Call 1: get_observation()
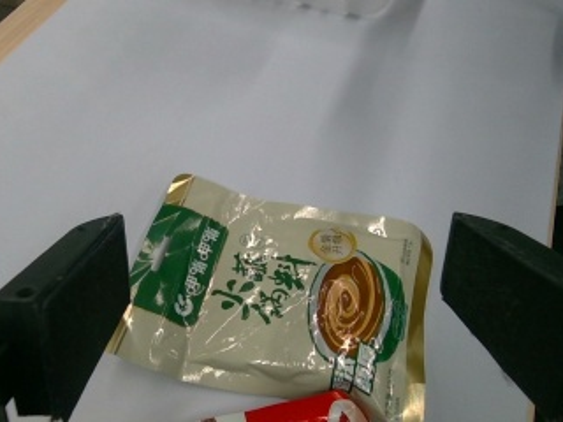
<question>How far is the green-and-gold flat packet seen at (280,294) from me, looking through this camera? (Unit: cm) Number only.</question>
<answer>23.0</answer>
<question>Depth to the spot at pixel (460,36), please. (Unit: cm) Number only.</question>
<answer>35.4</answer>
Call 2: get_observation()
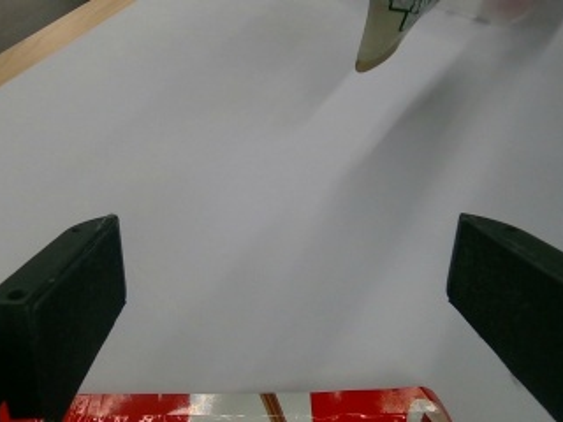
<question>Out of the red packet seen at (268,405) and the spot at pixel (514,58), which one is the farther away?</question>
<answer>spot at pixel (514,58)</answer>
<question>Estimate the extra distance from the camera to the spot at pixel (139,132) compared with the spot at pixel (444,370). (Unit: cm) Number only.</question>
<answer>9.3</answer>
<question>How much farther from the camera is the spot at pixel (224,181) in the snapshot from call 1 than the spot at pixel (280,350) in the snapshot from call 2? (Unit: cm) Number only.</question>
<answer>8.3</answer>
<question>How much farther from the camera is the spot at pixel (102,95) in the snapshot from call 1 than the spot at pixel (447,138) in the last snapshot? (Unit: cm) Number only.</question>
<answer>4.7</answer>
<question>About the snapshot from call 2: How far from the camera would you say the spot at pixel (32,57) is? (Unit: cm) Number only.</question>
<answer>37.9</answer>
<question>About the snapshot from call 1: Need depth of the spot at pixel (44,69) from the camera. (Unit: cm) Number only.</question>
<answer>35.1</answer>
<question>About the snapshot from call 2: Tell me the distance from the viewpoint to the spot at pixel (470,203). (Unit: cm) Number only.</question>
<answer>25.2</answer>
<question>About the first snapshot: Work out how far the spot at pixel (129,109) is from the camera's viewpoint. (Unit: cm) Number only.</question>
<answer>32.1</answer>
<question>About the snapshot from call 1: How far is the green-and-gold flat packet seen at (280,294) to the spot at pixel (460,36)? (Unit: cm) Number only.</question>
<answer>28.8</answer>
